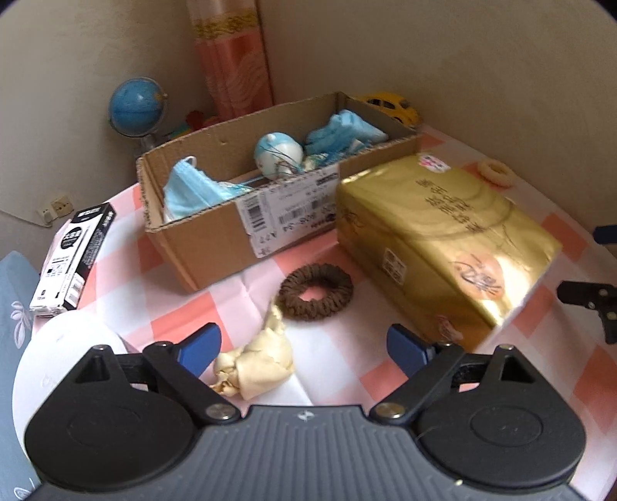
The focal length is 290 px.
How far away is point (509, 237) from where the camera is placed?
0.442 feet

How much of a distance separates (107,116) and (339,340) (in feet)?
3.762

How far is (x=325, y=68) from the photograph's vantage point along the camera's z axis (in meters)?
0.505

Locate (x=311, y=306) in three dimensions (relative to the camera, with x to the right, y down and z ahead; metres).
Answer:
(0.003, 0.030, 0.181)

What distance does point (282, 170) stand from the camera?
25.4 cm

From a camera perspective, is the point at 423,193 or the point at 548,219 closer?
the point at 423,193

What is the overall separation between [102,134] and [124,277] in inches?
38.58

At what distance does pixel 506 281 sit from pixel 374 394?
9.5 cm

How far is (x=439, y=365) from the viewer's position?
0.079 meters

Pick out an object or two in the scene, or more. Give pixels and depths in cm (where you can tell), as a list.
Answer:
- cardboard box (216, 239): 18.3 cm
- blue-white ball (278, 153): 24.8 cm
- brown scrunchie (316, 292): 19.9 cm
- gold tissue pack (444, 239): 14.0 cm
- knotted cream cloth (258, 366): 14.0 cm
- toilet roll (65, 354)

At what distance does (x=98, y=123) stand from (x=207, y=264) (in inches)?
41.73

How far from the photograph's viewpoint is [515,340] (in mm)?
153

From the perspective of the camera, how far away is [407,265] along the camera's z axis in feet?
0.493

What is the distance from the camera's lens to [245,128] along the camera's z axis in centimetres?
27.1

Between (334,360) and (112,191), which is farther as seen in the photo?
(112,191)

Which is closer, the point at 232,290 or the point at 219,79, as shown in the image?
the point at 232,290

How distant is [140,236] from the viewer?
0.268 m

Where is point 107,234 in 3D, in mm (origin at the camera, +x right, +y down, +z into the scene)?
(-234, -29, 280)
